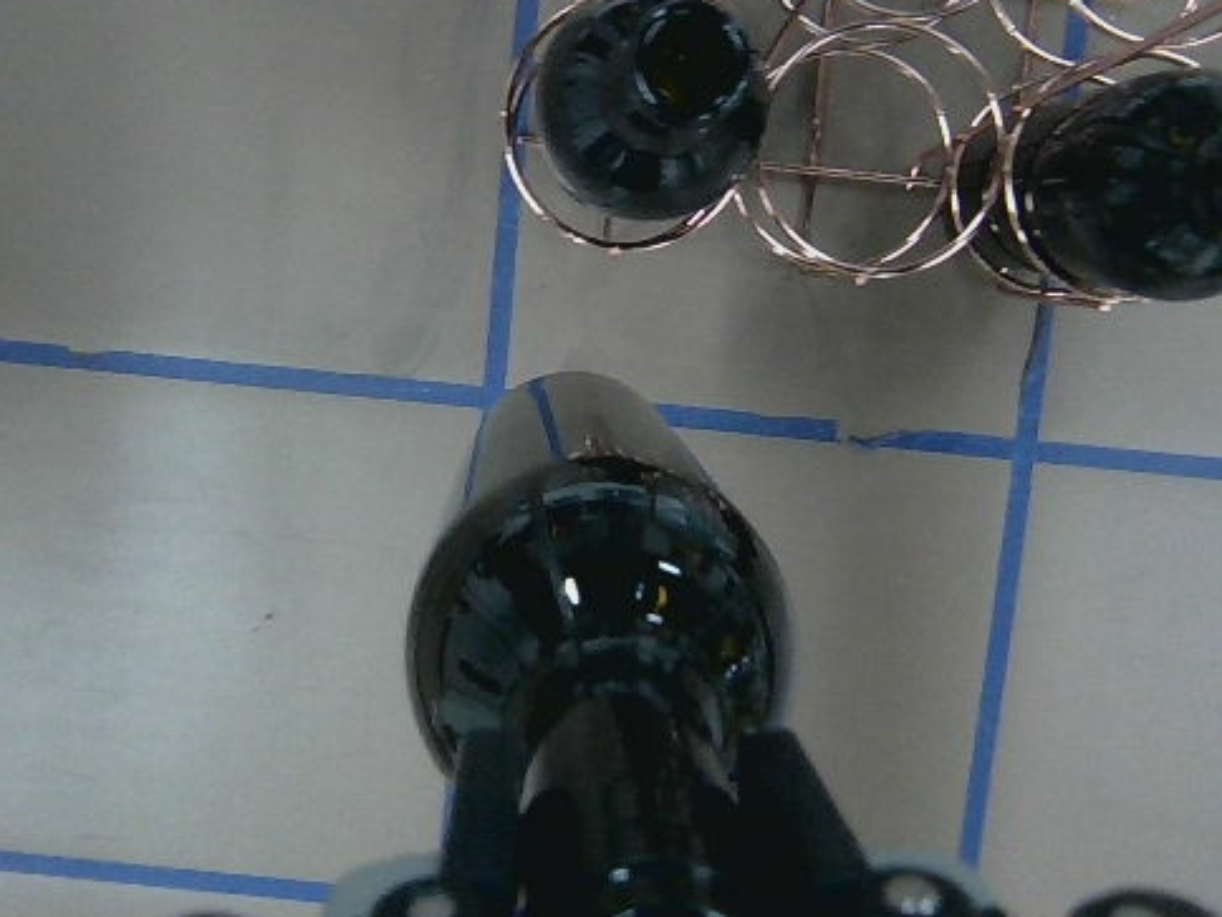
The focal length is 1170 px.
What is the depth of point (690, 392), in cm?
52.0
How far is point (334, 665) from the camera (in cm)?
53.3
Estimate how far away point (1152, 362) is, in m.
0.516
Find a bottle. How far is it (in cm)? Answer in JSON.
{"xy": [652, 92], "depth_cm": 25.9}
